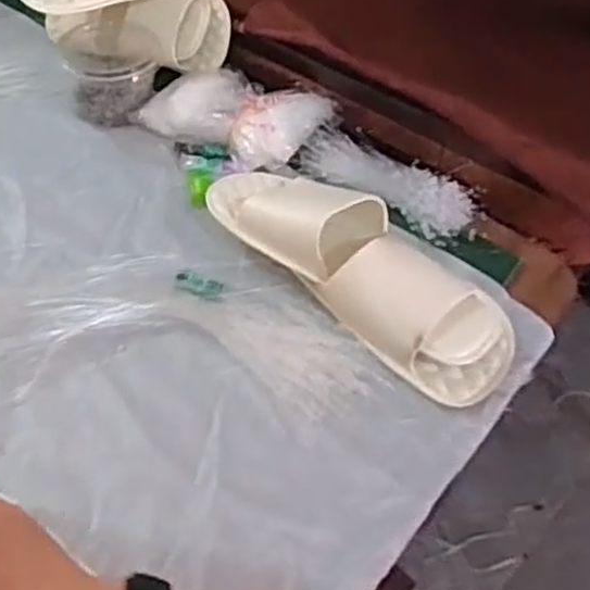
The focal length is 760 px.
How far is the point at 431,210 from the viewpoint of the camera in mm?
770

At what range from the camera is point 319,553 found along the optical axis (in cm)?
56.2

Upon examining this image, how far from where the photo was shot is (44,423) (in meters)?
0.593

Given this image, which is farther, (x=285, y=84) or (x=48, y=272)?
(x=285, y=84)

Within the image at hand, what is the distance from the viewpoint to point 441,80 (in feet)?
2.677

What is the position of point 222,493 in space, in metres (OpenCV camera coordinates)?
(-0.056, 0.142, 0.576)

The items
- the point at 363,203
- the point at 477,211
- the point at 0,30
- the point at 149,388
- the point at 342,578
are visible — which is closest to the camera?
the point at 342,578

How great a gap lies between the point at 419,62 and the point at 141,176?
1.045ft

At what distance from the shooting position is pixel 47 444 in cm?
58.2

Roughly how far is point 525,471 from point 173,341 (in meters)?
0.907

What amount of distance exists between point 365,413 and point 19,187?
1.310ft

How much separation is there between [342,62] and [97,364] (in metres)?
0.391

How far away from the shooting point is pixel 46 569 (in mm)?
399

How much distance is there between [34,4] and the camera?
74.7 cm

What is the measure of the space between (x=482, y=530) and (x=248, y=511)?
0.836m

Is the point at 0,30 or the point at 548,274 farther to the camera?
the point at 0,30

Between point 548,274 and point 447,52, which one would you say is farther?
point 447,52

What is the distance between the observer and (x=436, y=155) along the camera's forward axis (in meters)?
0.795

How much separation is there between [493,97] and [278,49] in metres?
0.226

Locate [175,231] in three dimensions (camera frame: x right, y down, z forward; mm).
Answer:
(-115, -60, 721)

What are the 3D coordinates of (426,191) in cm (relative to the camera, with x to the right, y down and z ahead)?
(12.4, -10.3, 77.7)

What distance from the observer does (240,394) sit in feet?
2.038

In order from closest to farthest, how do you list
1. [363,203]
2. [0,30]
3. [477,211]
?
[363,203] < [477,211] < [0,30]
